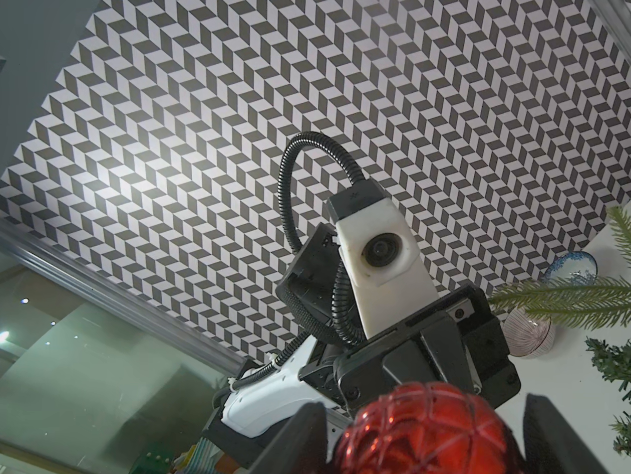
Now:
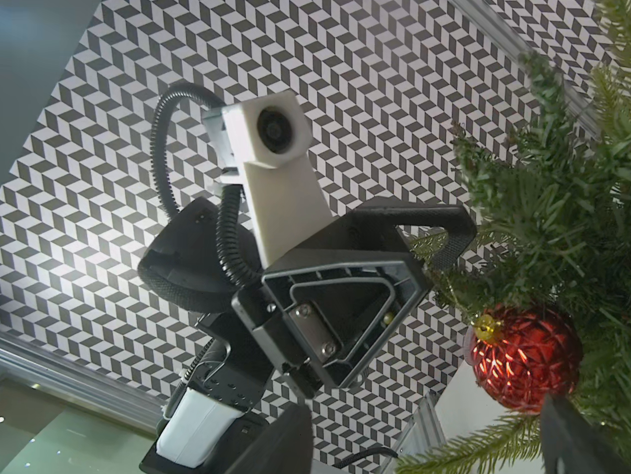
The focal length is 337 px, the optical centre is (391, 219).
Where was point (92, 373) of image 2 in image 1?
[133, 298]
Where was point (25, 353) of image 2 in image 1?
[69, 269]
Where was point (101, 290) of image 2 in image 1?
[145, 219]
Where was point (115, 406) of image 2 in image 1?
[152, 331]
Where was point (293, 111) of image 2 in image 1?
moved
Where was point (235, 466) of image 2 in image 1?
on the gripper
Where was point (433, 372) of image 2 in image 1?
hidden
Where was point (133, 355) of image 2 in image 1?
[174, 286]
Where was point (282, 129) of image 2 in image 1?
moved
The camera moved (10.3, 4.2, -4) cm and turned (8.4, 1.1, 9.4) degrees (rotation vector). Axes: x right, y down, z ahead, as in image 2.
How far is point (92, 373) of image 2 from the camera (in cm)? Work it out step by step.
Same point in image 1: (133, 298)
Lens distortion: small, but non-square pixels can throw off triangulation
Estimated depth ≈ 69.6 cm
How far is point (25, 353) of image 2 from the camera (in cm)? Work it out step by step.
Same point in image 1: (69, 269)
Lens distortion: small, but non-square pixels can throw off triangulation
Estimated depth ≈ 65.6 cm
